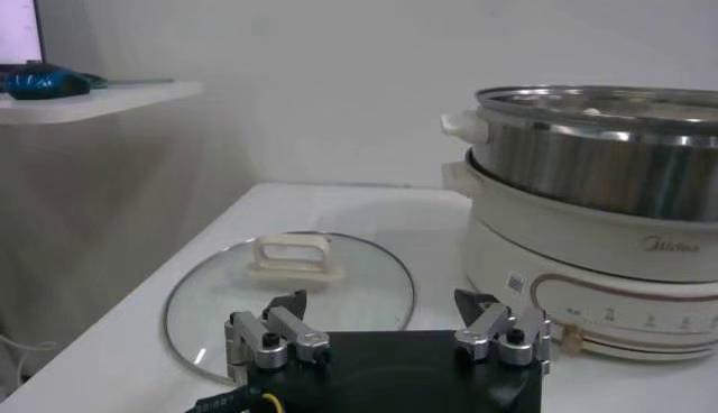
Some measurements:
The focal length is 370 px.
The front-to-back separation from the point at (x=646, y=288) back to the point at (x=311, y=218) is 333 mm.
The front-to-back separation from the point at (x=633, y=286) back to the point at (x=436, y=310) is 111 mm.
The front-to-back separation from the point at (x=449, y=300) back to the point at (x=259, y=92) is 293 mm.
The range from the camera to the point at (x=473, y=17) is 628 mm.
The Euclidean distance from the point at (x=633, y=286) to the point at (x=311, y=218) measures 455 mm.
